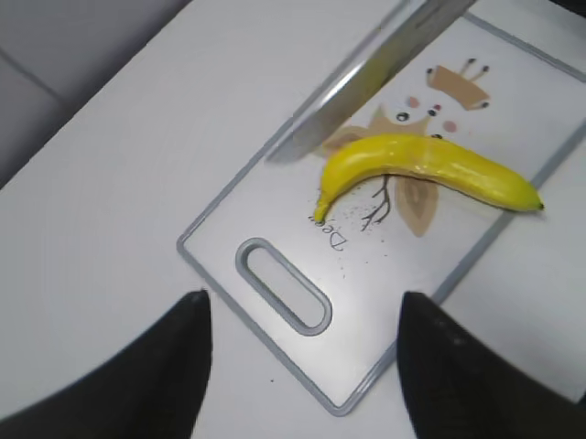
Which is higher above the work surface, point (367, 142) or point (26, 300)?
point (367, 142)
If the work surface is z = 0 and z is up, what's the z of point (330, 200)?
about 17 millimeters
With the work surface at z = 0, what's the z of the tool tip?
about 280 millimeters
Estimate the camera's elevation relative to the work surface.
about 401 millimeters
